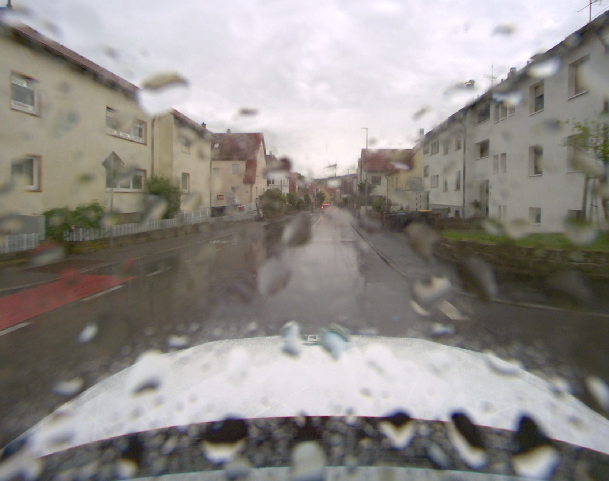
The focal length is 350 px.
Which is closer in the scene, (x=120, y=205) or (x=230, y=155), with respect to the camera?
(x=120, y=205)

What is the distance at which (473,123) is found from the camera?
20837 millimetres

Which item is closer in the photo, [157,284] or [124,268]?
[124,268]

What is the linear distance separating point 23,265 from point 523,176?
18449 millimetres

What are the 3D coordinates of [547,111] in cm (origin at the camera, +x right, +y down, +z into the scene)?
(994, -520, 1379)

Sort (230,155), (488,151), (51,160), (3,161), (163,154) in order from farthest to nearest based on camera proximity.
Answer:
1. (230,155)
2. (163,154)
3. (488,151)
4. (51,160)
5. (3,161)

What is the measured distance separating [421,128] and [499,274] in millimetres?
38616

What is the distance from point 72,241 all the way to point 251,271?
6.21 meters

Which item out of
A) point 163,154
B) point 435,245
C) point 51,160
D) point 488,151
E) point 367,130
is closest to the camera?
point 435,245

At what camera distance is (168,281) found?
2307cm

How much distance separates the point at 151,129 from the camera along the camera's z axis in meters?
21.2

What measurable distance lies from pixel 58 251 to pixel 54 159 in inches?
223

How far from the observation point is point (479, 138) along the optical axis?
20.5 meters

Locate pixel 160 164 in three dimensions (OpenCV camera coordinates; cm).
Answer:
(-907, -479, 2226)

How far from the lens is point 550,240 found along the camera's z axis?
23.4 ft

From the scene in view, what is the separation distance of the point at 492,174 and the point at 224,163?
31174mm

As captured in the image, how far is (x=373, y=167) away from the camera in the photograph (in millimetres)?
53794

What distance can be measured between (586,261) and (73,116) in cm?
1811

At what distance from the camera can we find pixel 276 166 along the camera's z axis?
6646cm

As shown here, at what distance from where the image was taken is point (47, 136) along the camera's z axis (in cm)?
1362

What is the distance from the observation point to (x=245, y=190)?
139 ft

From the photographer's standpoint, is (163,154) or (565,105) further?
(163,154)

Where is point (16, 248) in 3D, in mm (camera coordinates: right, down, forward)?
(-6657, 145, 8439)
